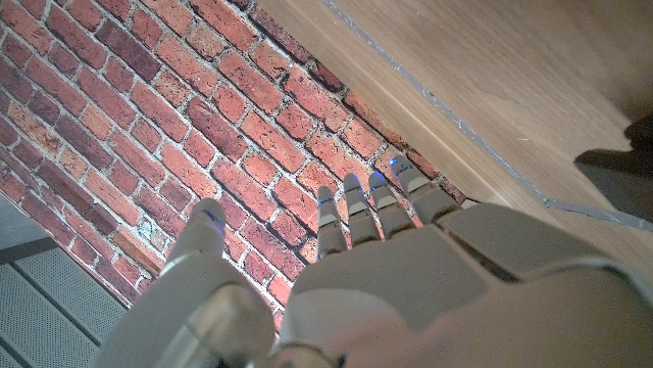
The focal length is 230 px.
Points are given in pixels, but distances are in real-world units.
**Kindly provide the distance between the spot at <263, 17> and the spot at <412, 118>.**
42.4 cm

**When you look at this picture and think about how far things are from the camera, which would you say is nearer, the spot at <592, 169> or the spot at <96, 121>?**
the spot at <592, 169>

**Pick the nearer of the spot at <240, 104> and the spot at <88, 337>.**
the spot at <240, 104>

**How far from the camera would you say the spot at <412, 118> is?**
37.3 cm

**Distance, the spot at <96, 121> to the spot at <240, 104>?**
41.3 cm

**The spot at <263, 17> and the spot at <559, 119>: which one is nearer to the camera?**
the spot at <559, 119>

